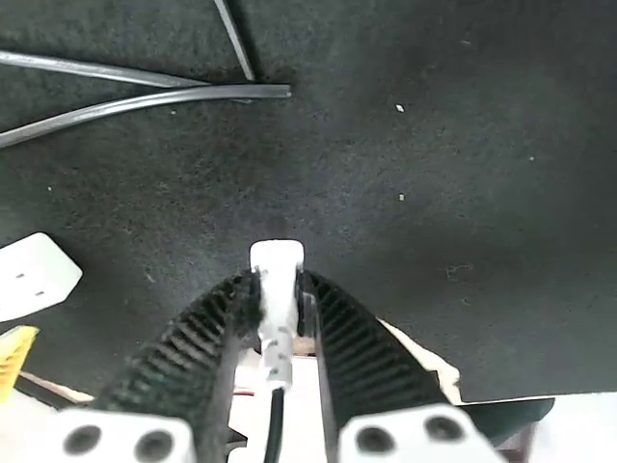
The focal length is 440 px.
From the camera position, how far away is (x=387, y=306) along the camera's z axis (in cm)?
21.5

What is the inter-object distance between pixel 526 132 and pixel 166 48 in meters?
0.129

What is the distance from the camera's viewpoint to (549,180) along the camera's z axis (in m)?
0.168

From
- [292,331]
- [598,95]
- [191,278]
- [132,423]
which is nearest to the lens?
[132,423]

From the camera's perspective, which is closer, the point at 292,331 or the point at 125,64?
the point at 292,331

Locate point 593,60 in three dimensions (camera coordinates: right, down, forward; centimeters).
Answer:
(9.4, -5.3, 14.2)

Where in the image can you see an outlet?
(28, 275)

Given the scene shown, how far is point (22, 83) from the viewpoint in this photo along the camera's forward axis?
0.159 m

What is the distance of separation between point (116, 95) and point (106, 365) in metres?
0.170

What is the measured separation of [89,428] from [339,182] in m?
0.123

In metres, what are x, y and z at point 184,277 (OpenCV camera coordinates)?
(-0.057, 0.025, 0.212)

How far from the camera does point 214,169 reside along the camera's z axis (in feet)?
0.575

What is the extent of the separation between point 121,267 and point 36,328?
0.077m

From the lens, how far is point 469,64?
145mm

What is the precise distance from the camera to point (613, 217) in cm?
17.6

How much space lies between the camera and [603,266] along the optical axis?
19.1 cm

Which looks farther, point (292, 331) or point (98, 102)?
point (98, 102)

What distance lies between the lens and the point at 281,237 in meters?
0.194
